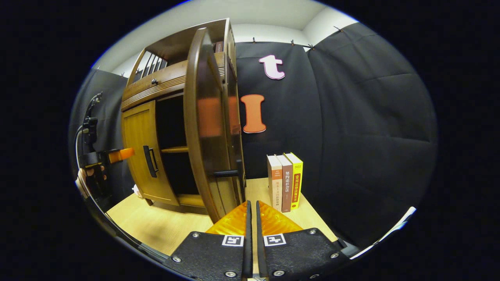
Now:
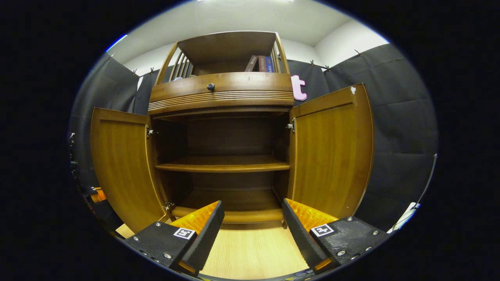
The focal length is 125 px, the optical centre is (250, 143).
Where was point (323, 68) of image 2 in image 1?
[306, 47]
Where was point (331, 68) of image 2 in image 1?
[314, 47]
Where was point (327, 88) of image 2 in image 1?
[310, 65]
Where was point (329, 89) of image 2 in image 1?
[311, 65]
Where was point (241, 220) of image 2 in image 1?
[197, 201]
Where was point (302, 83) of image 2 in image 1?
[279, 62]
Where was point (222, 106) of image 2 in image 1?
[161, 95]
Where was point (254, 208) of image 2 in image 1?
hidden
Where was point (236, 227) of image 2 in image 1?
[198, 209]
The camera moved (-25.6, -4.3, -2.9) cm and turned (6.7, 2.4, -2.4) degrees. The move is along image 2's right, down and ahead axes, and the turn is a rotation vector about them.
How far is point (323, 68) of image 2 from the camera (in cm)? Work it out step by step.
In image 1: (306, 47)
Lens distortion: too large to triangulate
Estimated depth ≈ 110.1 cm
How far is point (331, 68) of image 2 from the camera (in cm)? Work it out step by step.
In image 1: (314, 47)
Lens distortion: too large to triangulate
Estimated depth ≈ 101.1 cm
